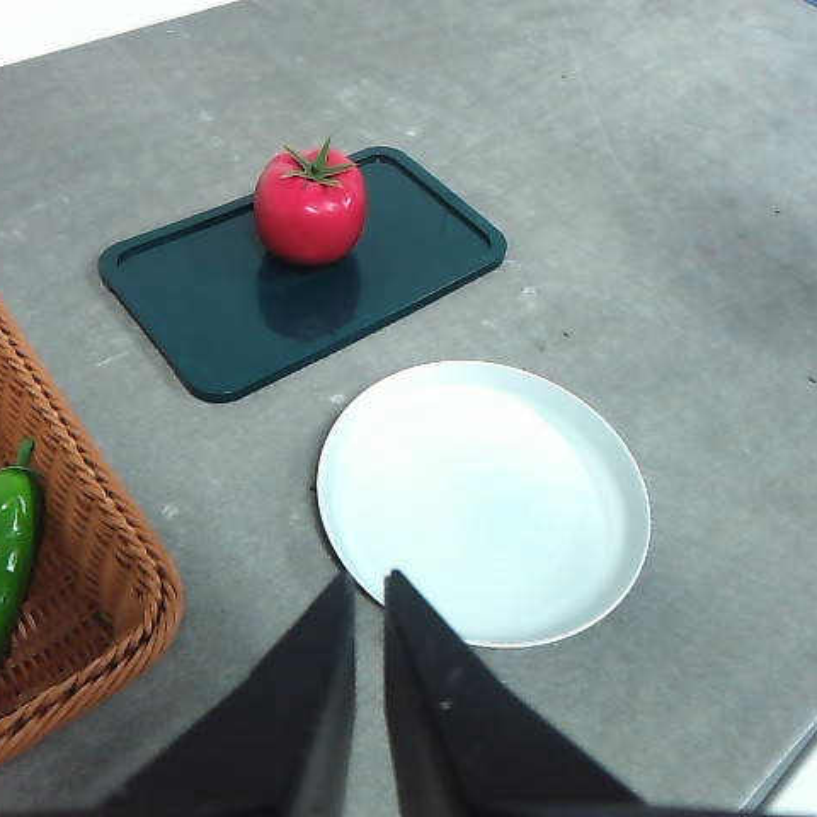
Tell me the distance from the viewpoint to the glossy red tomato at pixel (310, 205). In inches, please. 20.2 inches.
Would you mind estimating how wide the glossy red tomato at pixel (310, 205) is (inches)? 3.0 inches.
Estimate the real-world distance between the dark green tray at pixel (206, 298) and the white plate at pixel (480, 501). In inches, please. 9.2 inches.
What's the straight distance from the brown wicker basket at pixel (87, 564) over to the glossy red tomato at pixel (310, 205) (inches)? 10.6 inches.
